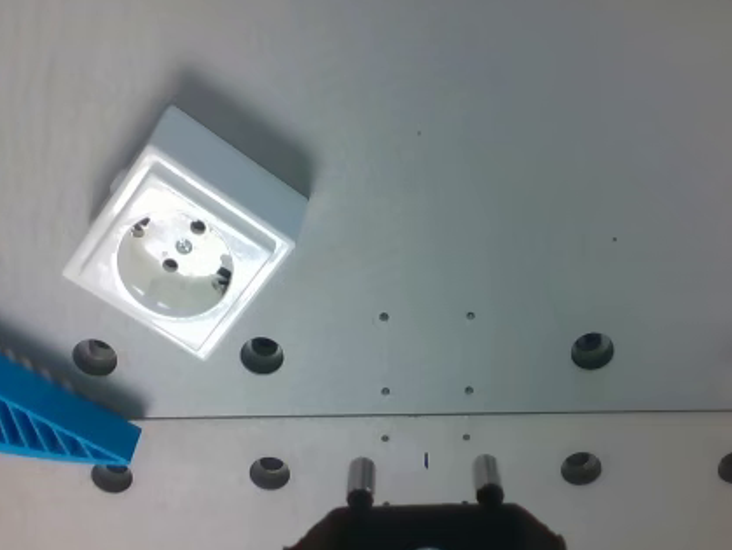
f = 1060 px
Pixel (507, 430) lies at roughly 46.1 cm from the camera.
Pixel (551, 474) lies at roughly 47.0 cm from the camera.
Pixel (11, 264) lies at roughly 43.2 cm from the camera.
